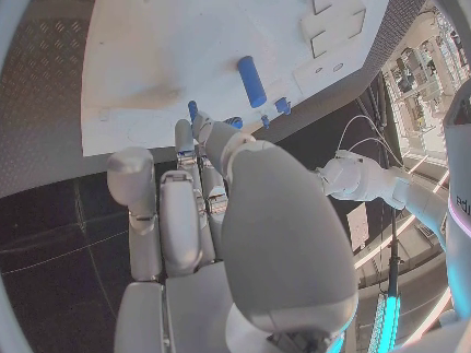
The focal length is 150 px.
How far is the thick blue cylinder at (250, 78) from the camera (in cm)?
12.6
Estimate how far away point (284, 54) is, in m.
0.152
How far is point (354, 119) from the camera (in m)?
0.629
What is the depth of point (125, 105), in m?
0.114
